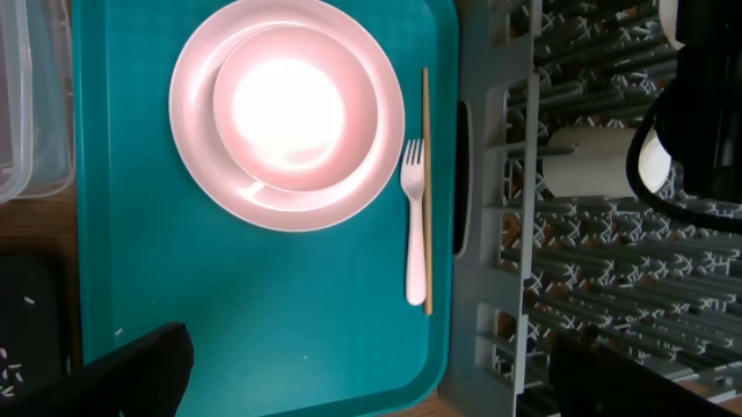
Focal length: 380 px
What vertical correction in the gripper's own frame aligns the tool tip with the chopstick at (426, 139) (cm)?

It's 2.7 centimeters down in the gripper's frame.

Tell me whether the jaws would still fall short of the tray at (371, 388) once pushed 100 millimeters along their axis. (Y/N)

Y

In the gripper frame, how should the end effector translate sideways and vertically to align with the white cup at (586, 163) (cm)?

Move 19.7 centimeters right and 4.1 centimeters down.

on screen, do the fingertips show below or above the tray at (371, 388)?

In the frame, the fingertips are above the tray at (371, 388).

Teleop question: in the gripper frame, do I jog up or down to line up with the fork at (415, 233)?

You'd move down.

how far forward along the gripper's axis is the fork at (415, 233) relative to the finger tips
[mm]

Roughly 245 millimeters ahead of the tips.

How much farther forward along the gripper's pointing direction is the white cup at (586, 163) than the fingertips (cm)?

25.7 centimeters ahead.

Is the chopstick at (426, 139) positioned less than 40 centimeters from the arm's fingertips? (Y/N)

Y

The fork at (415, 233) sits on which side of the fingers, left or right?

I'd say right.

